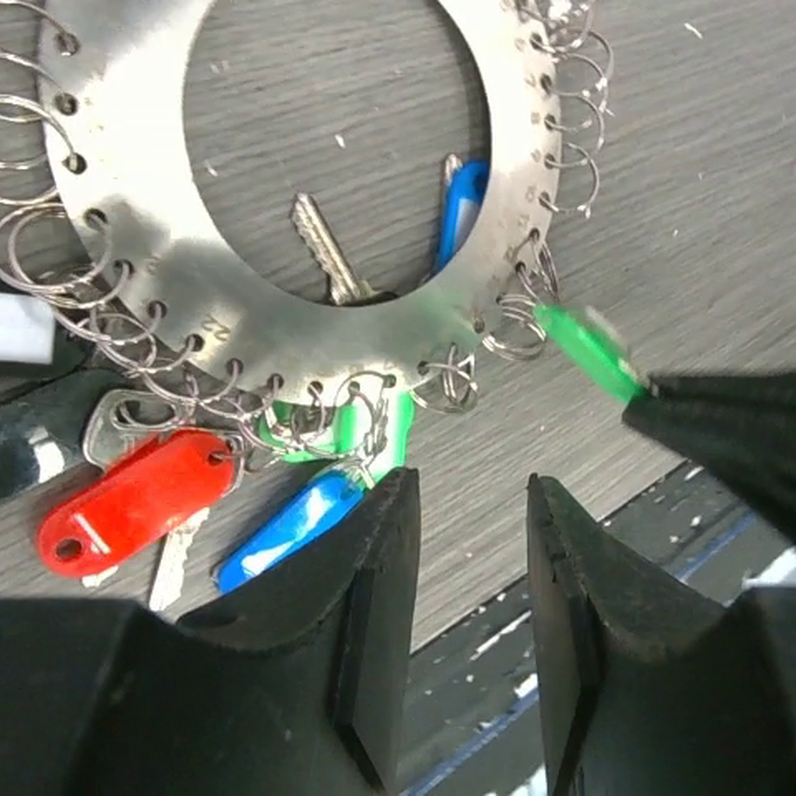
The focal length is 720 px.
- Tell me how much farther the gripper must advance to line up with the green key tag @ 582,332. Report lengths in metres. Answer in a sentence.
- The green key tag @ 582,332 lies ahead of the gripper tips, along the gripper axis, by 0.054 metres.
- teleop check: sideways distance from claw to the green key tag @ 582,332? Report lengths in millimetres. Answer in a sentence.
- The off-center distance of the green key tag @ 582,332 from the gripper centerline is 29 millimetres right.
